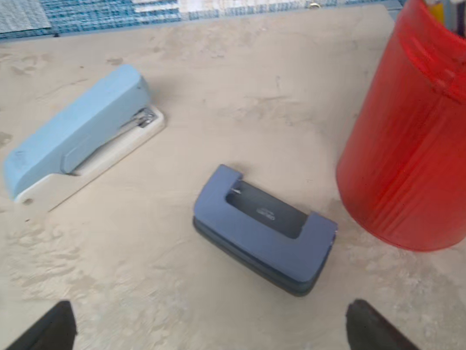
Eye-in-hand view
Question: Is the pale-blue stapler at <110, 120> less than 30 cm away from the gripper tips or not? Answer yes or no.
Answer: yes

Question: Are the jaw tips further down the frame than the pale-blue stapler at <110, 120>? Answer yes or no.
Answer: yes

